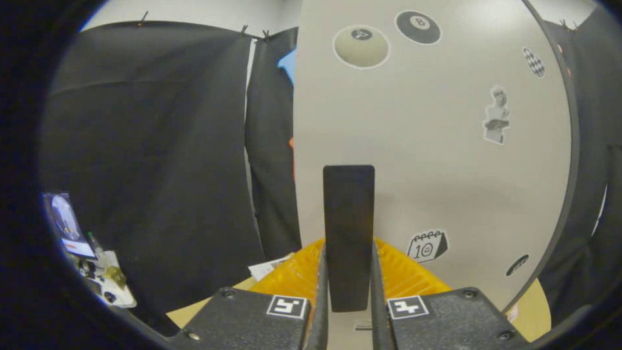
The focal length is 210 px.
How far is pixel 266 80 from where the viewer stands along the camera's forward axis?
1088mm

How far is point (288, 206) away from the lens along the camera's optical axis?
3.723 ft

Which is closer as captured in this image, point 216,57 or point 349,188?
point 349,188

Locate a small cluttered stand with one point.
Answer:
(93, 261)

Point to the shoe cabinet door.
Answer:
[447,137]

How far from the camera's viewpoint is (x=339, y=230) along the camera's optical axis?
0.129 m

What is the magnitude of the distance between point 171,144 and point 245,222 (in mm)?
629

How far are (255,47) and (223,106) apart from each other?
51.7 centimetres

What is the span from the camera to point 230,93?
104.1 cm

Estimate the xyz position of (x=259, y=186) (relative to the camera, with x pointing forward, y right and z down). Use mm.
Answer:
(1205, -296, 74)

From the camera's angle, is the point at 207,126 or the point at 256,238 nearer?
the point at 207,126

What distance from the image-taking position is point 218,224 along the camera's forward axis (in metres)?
1.060

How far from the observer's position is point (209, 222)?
1.029 meters

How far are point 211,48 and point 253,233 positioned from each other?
1229 millimetres

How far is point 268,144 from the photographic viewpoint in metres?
1.128

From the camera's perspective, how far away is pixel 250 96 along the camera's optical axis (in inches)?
44.92

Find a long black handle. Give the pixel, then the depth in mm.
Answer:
(349, 228), 128 mm

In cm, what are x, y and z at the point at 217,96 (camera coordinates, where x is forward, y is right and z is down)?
(99.2, -51.5, -45.8)

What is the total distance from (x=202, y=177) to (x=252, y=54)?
88.4cm
